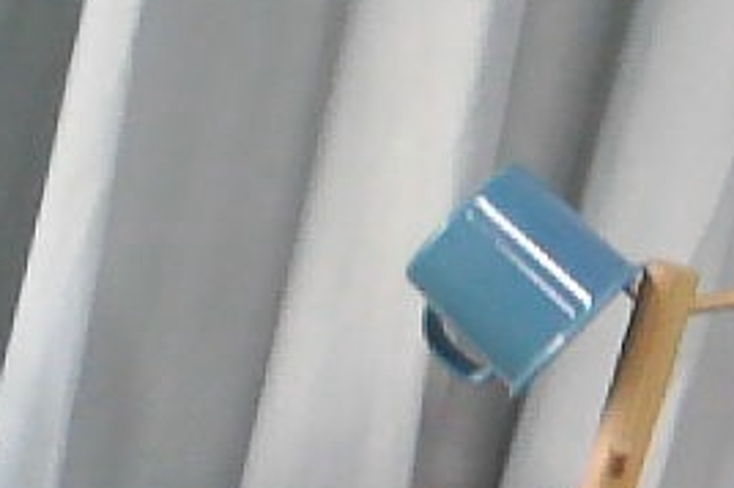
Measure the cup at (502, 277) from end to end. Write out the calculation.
Real size ≈ 6.6 cm
Opposite edges: (447, 221), (567, 342)
Apparent size = √((567 − 447)² + (342 − 221)²) = 170 px
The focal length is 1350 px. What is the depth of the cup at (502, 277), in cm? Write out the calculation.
Distance from the camera = focal length × real size / apparent size = 1350 × 6.6 / 170 = 52.4 cm
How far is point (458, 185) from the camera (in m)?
0.652
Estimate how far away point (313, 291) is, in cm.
69.0
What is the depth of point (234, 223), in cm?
70.6
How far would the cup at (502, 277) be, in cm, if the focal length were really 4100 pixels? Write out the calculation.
Distance from the camera = focal length × real size / apparent size = 4100 × 6.6 / 170 = 159.2 cm
